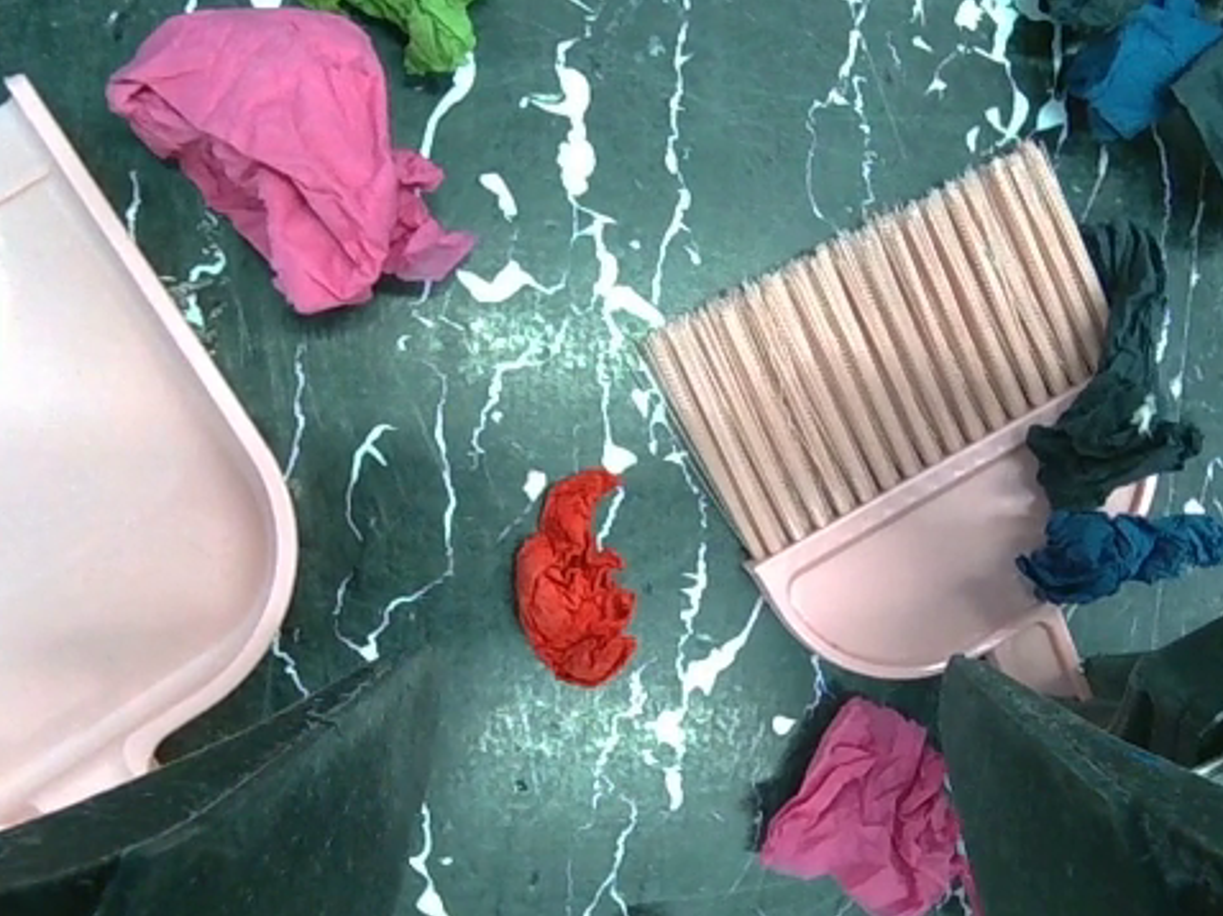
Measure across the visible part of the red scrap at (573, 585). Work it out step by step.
Physical size ≈ 4.8 cm
Endpoints: (559, 484), (587, 684)
Size in the image = √((587 - 559)² + (684 - 484)²) = 202 px
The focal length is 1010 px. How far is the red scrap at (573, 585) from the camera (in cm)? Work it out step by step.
Depth = focal length · physical size / size in the image = 1010 · 4.8 / 202 = 24.0 cm
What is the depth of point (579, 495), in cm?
23.6
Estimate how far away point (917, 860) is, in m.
0.258
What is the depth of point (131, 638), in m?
0.225
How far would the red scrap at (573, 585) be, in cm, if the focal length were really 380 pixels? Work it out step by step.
Depth = focal length · physical size / size in the image = 380 · 4.8 / 202 = 9.0 cm
